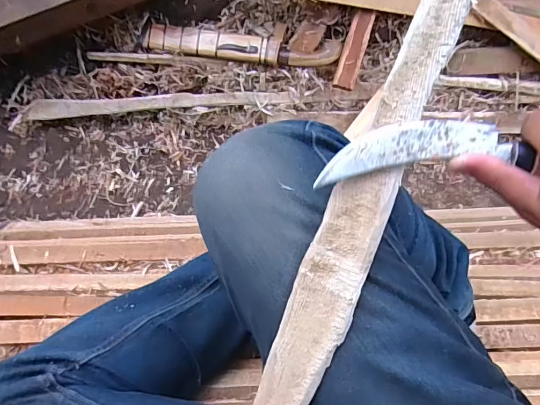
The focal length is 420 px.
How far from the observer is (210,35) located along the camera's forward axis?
944mm

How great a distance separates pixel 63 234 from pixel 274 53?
57.0 centimetres

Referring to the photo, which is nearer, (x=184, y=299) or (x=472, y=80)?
(x=184, y=299)

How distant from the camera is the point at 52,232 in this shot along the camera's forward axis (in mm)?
791

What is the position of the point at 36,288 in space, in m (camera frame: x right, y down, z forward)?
(-0.360, 0.132, 0.647)

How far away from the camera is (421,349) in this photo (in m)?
0.283

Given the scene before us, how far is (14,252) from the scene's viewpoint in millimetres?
702

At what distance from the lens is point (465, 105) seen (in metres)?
0.992

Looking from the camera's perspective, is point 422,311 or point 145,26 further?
point 145,26

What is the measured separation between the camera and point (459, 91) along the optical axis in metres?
0.980

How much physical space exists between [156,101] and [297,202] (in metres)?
0.778

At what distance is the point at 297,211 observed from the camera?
289 mm

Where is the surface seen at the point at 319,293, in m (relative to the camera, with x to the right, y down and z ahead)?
(0.033, 0.060, 0.277)

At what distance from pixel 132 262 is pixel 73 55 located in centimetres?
62.1

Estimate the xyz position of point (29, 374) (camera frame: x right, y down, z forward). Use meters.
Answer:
(-0.220, 0.157, 0.384)

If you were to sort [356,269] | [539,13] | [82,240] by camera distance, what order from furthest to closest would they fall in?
[539,13], [82,240], [356,269]

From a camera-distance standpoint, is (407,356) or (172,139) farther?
(172,139)

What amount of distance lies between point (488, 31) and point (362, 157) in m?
0.864

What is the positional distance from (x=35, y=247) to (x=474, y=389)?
2.263ft

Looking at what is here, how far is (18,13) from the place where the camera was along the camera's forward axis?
83.3 cm

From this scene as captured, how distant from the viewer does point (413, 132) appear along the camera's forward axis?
0.828 feet

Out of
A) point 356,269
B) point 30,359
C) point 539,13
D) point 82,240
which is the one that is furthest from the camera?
point 539,13

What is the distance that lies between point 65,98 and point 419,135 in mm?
965
